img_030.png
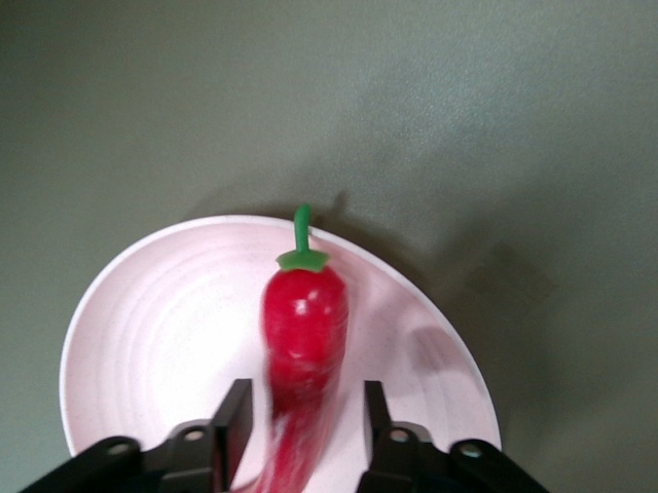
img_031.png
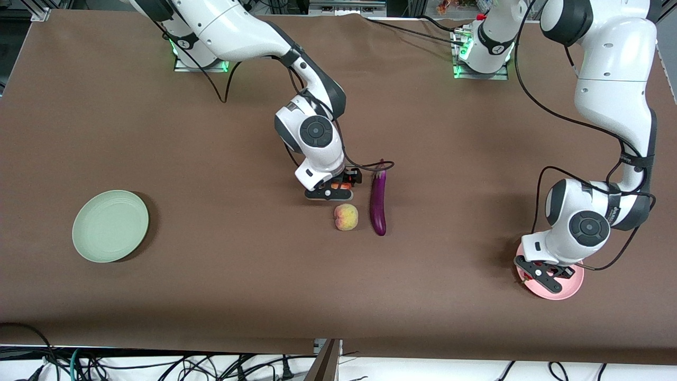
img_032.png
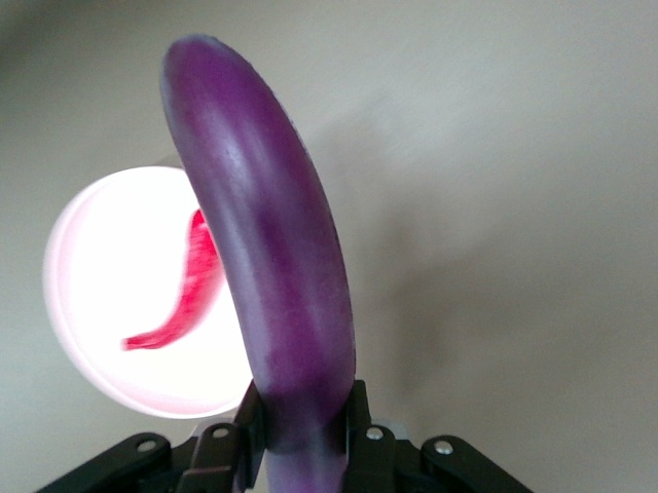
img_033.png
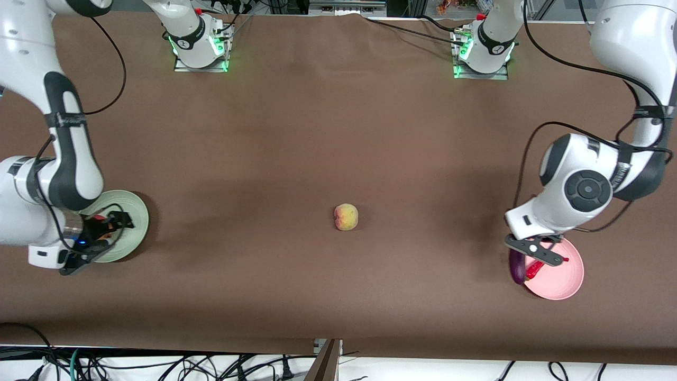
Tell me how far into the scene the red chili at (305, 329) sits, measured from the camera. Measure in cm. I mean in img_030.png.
approximately 13.1 cm
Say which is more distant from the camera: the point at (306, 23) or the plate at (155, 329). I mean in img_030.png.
the plate at (155, 329)
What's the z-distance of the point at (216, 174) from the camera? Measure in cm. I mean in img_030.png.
approximately 17.4 cm
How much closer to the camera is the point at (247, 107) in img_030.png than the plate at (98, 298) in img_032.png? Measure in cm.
15.8 cm
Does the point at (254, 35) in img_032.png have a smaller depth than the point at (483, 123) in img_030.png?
nope
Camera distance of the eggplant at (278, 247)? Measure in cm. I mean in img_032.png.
approximately 10.9 cm
